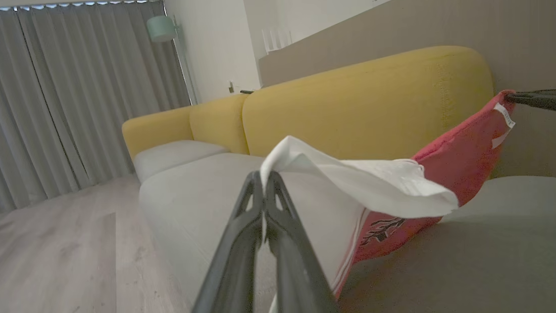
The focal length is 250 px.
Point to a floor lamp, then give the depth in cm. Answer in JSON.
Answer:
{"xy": [161, 27], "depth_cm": 255.2}

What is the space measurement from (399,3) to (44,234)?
2.450m

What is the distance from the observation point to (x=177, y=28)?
286.9cm

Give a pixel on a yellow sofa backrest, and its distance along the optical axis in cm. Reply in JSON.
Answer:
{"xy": [368, 102], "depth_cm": 76.8}

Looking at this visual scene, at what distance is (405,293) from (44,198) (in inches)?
138.87

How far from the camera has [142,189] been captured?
3.776 ft

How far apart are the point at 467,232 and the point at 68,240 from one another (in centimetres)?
196.7

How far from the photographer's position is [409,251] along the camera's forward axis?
0.393 metres

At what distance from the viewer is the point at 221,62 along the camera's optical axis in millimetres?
2175

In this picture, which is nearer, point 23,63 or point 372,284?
point 372,284

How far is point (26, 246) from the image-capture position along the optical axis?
1.444m

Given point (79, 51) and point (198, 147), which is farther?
point (79, 51)

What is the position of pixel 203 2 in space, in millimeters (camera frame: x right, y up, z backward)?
(-654, 1356, -2122)

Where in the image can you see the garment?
(464,153)

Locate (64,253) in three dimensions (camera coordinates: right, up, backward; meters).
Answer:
(-1.222, -0.554, -1.293)

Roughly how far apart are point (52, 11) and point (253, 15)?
2.432 m

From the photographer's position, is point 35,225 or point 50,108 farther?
point 50,108

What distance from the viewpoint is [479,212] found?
0.448 meters

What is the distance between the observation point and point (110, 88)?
109.29 inches

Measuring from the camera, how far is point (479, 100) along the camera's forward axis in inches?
26.64
